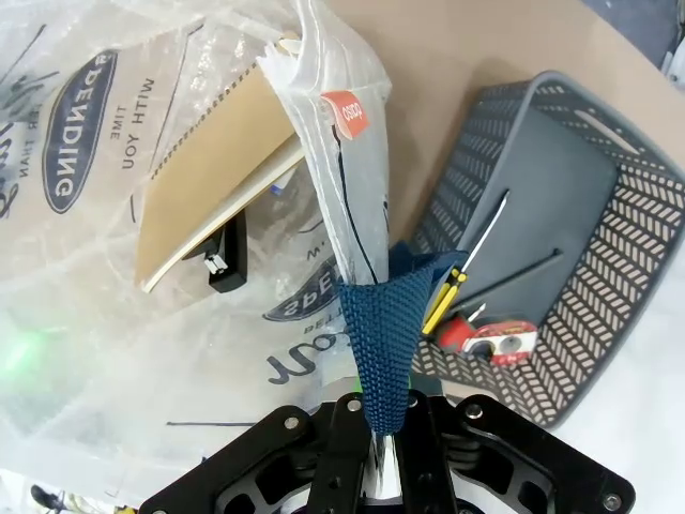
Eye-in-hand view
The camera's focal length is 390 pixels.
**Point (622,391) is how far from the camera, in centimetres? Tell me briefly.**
I'd estimate 46.7 centimetres.

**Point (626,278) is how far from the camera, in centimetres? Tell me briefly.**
I'd estimate 31.9 centimetres.

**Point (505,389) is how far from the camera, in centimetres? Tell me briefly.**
I'd estimate 40.0 centimetres.

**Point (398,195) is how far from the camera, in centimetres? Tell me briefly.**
I'd estimate 38.8 centimetres.

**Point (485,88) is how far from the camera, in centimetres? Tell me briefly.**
I'd estimate 33.2 centimetres.

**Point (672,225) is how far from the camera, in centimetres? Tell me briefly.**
I'd estimate 26.9 centimetres.

